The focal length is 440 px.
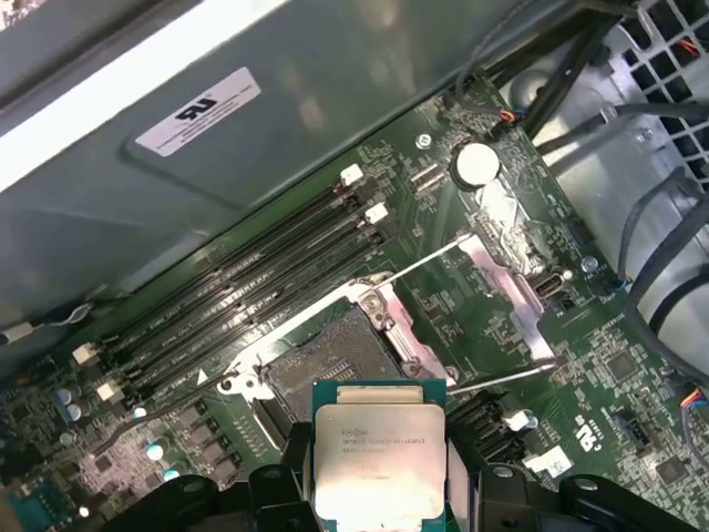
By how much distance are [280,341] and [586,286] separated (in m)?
0.154

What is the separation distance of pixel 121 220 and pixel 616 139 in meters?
0.235

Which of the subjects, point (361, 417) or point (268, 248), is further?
point (268, 248)

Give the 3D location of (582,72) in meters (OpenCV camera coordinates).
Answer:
(0.122, -0.107, 0.231)

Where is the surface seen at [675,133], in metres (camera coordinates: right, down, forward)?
(0.160, -0.069, 0.215)

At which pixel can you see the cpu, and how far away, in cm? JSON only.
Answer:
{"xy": [379, 450], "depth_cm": 14.4}

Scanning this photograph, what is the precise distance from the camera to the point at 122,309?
0.710 ft

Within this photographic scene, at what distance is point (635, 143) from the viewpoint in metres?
0.227

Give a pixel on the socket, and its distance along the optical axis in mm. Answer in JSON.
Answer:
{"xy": [331, 365], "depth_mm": 214}

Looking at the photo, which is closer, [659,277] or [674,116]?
[674,116]

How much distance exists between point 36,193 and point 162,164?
0.032 metres

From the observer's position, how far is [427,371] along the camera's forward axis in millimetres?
210

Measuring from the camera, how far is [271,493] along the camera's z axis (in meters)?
0.103

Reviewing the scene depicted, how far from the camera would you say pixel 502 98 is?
0.701 feet

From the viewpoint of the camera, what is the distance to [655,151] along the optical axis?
227 millimetres

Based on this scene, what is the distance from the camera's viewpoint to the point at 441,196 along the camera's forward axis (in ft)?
0.705

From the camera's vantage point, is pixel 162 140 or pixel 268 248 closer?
pixel 162 140

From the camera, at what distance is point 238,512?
104 mm

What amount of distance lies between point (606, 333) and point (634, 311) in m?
0.023

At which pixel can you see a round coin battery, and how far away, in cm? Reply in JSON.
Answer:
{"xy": [478, 164], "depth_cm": 20.9}
